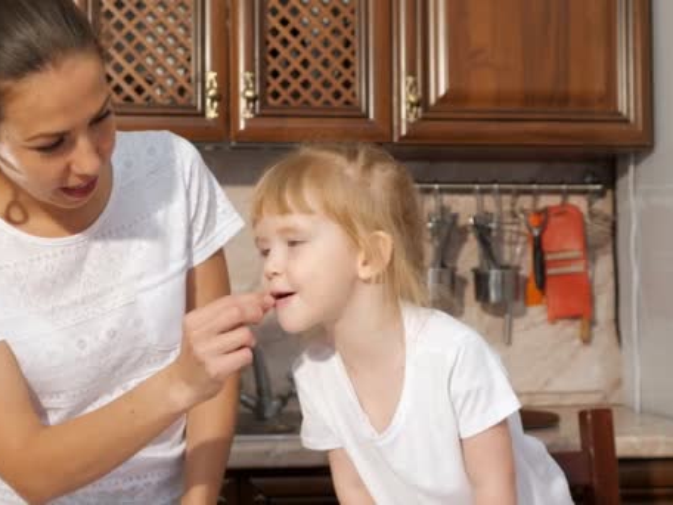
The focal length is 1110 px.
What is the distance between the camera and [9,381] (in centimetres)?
125

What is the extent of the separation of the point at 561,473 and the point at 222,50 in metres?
1.28

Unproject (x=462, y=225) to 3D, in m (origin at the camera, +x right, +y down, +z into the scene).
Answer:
(0.32, -0.07, 2.87)

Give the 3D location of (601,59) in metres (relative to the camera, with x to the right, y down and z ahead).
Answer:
(0.62, -0.45, 2.60)

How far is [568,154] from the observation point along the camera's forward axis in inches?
110

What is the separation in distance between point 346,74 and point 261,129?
9.3 inches

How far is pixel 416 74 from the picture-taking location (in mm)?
2515

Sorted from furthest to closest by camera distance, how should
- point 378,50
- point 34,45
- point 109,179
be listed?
point 378,50 > point 109,179 > point 34,45

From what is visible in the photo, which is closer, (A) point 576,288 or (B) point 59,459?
(B) point 59,459

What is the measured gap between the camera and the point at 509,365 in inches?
113

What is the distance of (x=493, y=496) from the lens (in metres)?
1.32

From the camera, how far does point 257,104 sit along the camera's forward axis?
8.04 feet

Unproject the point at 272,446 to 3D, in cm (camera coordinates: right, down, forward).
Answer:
(-13, 38, 216)

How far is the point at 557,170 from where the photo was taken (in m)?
2.93

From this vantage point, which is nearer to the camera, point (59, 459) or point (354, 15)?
point (59, 459)

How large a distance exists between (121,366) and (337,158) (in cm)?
38

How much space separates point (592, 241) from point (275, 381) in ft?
2.98

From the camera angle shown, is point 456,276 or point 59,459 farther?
point 456,276

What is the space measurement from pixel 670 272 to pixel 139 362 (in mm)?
1609

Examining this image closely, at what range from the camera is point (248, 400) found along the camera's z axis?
104 inches

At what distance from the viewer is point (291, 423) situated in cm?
258

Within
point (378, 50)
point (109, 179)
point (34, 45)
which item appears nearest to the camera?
point (34, 45)

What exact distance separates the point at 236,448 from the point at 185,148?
0.90 m
